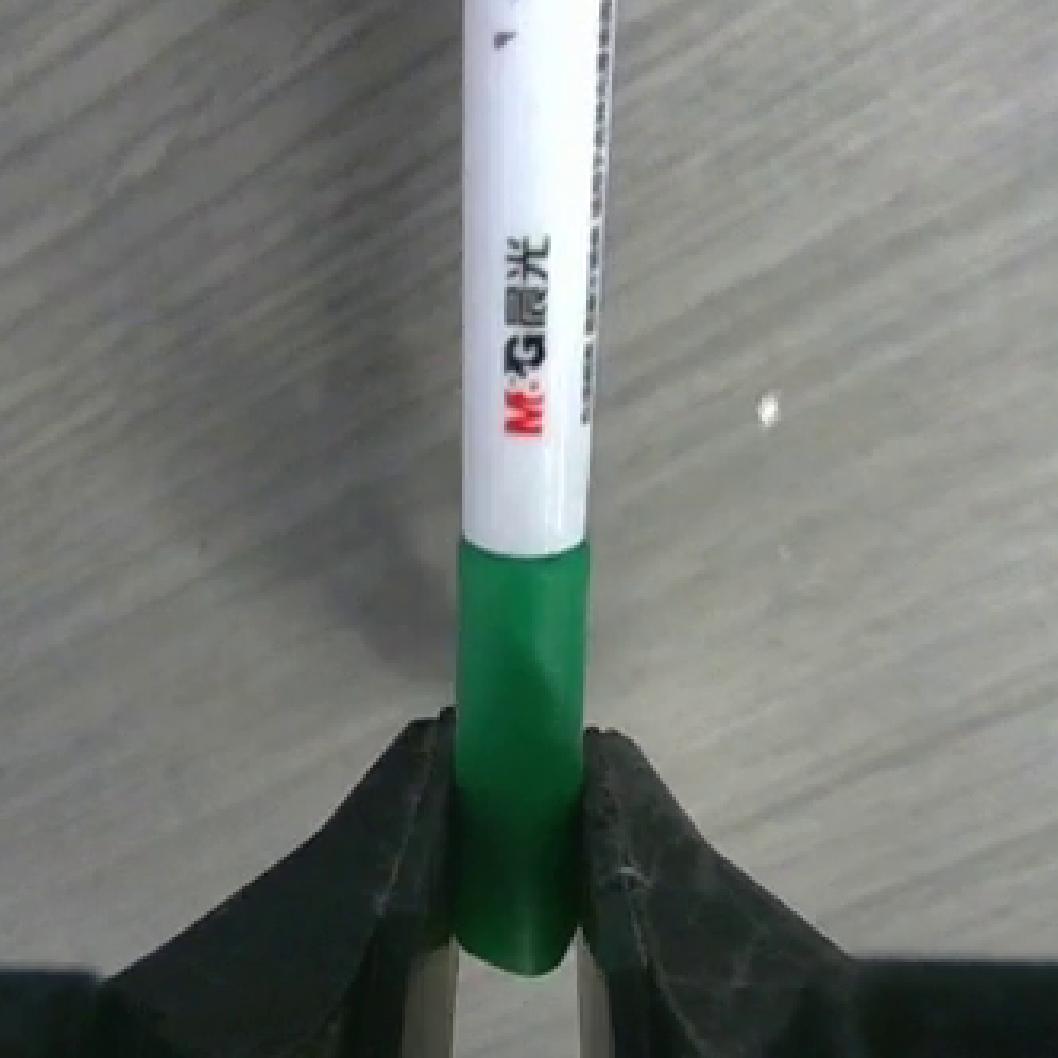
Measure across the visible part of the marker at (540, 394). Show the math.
Actual size ≈ 1.0 cm
Edge pixels: (465, 393), (593, 395)
Apparent size = √((593 − 465)² + (395 − 393)²) = 128 px
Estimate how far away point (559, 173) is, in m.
0.098
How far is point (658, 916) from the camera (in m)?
0.091
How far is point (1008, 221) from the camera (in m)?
0.127
